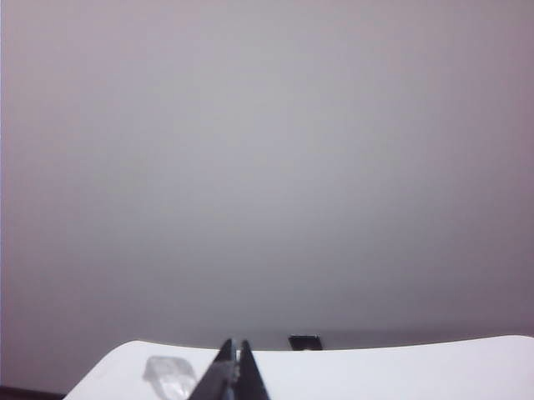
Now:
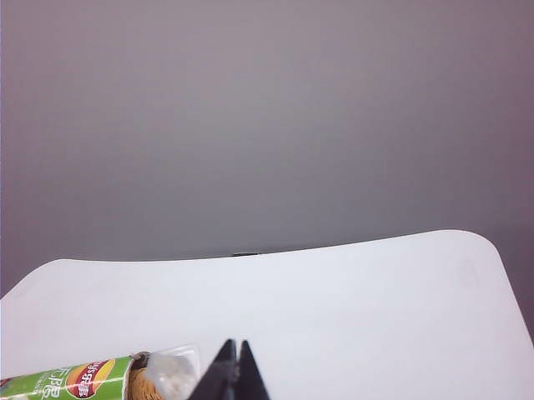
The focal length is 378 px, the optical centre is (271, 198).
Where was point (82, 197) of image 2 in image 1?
[154, 272]
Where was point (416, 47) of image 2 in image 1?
[472, 143]
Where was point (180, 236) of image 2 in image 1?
[241, 312]
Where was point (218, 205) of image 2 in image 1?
[278, 283]
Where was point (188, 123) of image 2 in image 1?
[253, 208]
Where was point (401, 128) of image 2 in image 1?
[462, 216]
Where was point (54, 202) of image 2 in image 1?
[129, 276]
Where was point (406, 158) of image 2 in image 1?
[470, 244]
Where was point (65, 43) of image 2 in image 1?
[152, 142]
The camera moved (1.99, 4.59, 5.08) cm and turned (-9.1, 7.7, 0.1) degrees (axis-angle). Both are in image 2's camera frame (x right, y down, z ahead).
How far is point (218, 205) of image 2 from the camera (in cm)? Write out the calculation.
Same point in image 1: (278, 283)
Lens distortion: small
Without the rotation = (278, 283) rotated by (9.1, -7.7, -0.1) degrees = (227, 222)
Parallax in y = 222 - 205 = 17 px
Pixels from centre = 222 - 198 = 24 px
Depth = (focal length * move down - pixels from centre * move ahead) / parallax = (378 * 4.59 - 24 * 5.08) / 17 = (1735.02 - 121.92) / 17 = 1613.1 / 17 = 94.9 cm
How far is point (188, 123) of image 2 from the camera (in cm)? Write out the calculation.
Same point in image 1: (253, 208)
Lens distortion: small
Without the rotation = (253, 208) rotated by (9.1, -7.7, -0.1) degrees = (201, 147)
Parallax in y = 147 - 123 = 24 px
Pixels from centre = 147 - 198 = -51 px
Depth = (focal length * move down - pixels from centre * move ahead) / parallax = (378 * 4.59 - (-51) * 5.08) / 24 = (1735.02 - (-259.08)) / 24 = 1994.1 / 24 = 83.1 cm
